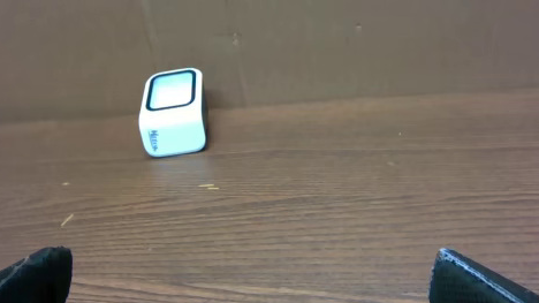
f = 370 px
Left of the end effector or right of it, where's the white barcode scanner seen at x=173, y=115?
The answer is left.
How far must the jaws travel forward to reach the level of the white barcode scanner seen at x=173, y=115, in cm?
40.7 centimeters forward.
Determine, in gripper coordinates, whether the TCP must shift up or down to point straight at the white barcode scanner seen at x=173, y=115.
Move down.
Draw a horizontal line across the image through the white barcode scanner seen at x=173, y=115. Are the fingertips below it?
Yes.
